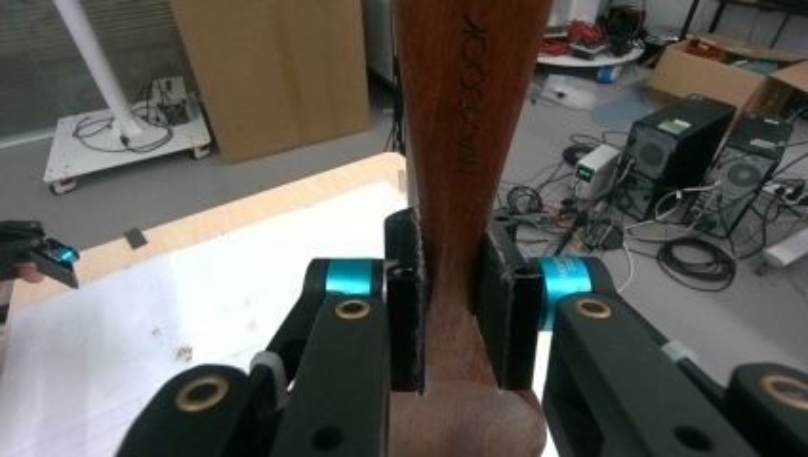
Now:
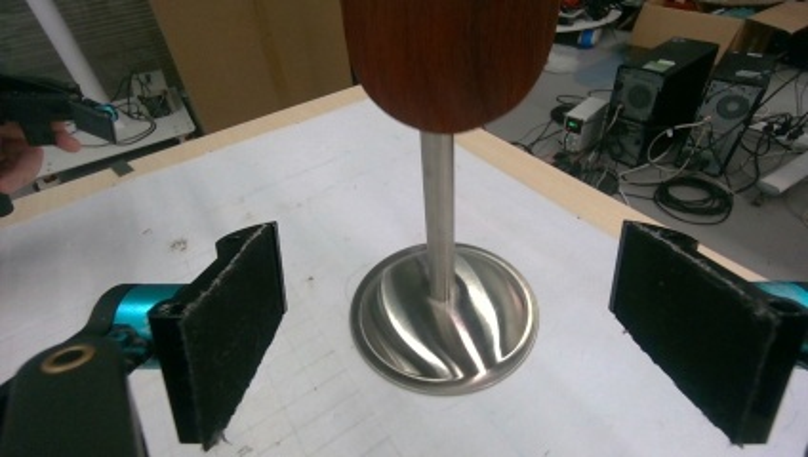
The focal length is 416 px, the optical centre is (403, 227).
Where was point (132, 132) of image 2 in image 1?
[149, 138]
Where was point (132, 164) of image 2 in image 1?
[146, 234]
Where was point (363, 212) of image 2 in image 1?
hidden
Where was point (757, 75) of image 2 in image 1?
[771, 146]
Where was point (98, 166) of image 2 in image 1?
[112, 171]
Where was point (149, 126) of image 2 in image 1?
[166, 134]
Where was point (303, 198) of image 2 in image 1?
hidden
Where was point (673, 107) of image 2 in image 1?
[684, 169]
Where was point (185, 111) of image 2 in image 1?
[202, 120]
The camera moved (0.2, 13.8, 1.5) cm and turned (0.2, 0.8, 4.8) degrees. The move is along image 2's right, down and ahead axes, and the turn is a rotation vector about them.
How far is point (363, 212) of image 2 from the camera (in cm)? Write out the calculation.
Same point in image 1: hidden, so can't triangulate
Depth by eye ≈ 43.6 cm
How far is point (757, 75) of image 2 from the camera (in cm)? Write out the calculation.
Same point in image 1: (771, 146)
Lens distortion: small
With the camera's turn undone = (771, 146) rotated by (-0.2, -0.8, -4.8) degrees = (753, 119)
Parallax in y = 119 - 75 = 44 px
Pixels from centre = 119 - 227 = -108 px
Depth = (focal length · move down - pixels from centre · move ahead) / parallax = (416 · 13.8 - (-108) · 1.5) / 44 = (5740.8 - (-162)) / 44 = 5902.8 / 44 = 134.2 cm
